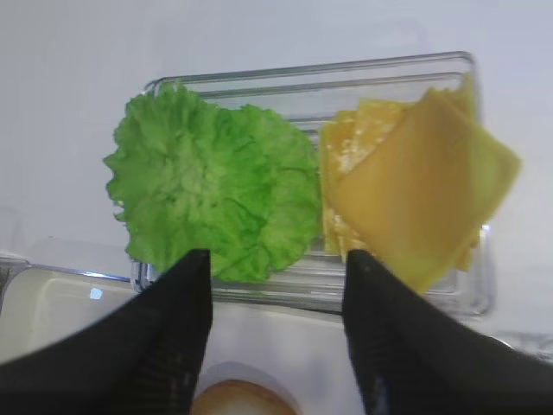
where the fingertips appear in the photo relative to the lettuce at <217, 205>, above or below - Below.
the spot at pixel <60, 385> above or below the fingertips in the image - Below.
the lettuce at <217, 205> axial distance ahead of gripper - 13.8 centimeters.
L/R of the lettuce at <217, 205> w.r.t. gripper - Left.
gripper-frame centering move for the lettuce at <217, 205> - 3.7 centimeters to the left; 3.5 centimeters down.
